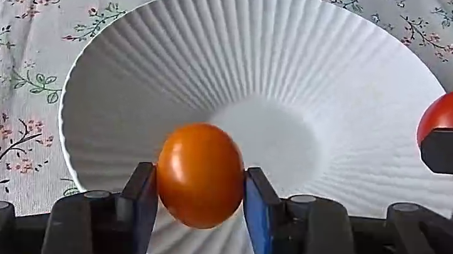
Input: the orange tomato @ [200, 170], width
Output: I'd estimate 2.6 centimeters.
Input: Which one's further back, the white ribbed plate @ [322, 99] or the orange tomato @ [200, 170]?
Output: the white ribbed plate
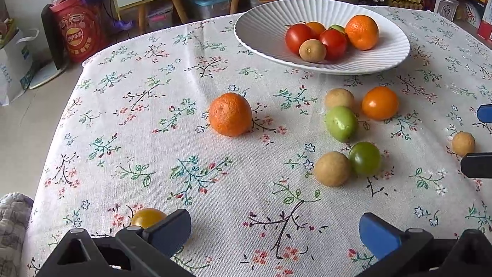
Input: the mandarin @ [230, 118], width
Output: I'd estimate 3.6 centimeters.
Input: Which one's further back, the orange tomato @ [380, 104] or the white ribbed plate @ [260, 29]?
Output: the white ribbed plate
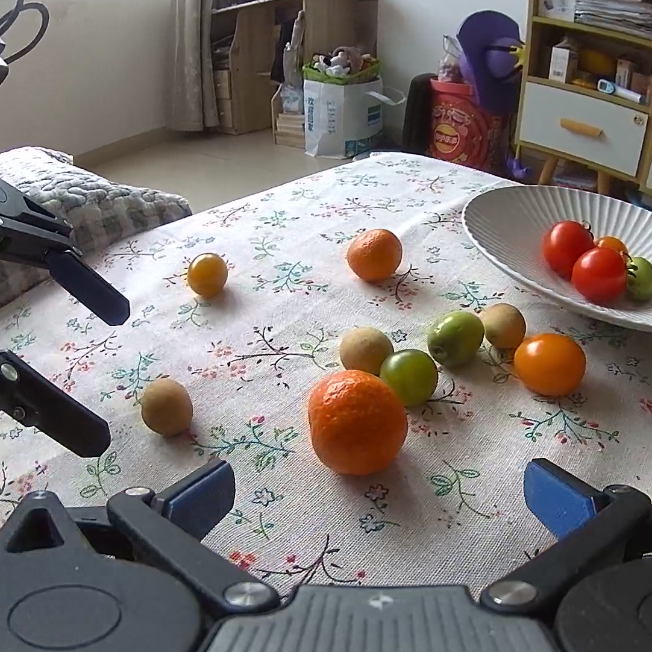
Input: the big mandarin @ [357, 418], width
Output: I'd estimate 3.7 centimeters.
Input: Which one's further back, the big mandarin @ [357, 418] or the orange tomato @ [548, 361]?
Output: the orange tomato
